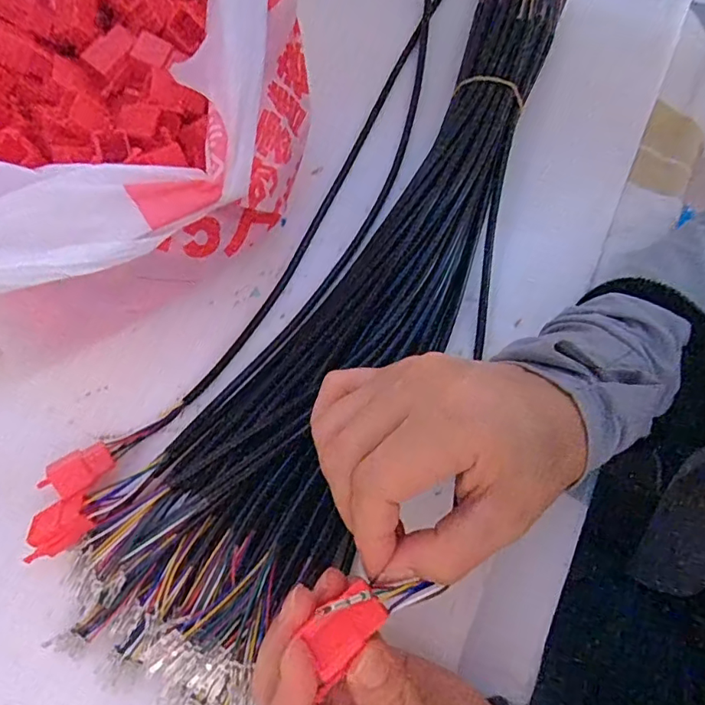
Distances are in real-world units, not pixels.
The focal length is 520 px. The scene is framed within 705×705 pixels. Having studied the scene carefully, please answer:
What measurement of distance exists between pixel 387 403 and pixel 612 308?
0.125 meters

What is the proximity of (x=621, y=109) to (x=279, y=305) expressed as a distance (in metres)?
0.374

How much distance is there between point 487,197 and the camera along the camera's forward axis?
330 millimetres

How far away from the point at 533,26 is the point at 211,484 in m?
0.365

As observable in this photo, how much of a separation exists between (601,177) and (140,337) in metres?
0.467

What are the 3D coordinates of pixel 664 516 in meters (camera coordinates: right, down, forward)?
(0.197, 0.104, 0.329)

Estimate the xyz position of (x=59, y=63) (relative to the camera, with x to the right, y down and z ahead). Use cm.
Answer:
(-16.0, -15.7, 28.8)

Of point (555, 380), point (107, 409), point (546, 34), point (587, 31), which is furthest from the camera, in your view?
point (587, 31)

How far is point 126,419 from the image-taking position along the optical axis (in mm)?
298

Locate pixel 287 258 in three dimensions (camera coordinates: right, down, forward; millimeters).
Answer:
(-42, -59, 333)

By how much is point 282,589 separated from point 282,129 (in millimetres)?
238

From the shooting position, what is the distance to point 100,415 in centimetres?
30.0

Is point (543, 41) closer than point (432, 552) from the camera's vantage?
No

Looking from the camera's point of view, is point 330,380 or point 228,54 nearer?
point 330,380

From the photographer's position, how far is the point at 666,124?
0.366 m

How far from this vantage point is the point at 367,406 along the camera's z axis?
0.194 m

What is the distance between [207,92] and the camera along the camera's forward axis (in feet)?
0.799

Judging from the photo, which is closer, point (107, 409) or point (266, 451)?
point (266, 451)

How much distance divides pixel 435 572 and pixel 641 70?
1.495 ft

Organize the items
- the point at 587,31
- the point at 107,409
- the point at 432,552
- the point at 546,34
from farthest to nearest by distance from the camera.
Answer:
1. the point at 587,31
2. the point at 546,34
3. the point at 107,409
4. the point at 432,552

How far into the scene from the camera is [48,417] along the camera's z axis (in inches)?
11.81

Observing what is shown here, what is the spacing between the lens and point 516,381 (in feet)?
0.642

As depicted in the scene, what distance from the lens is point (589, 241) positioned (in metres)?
0.578
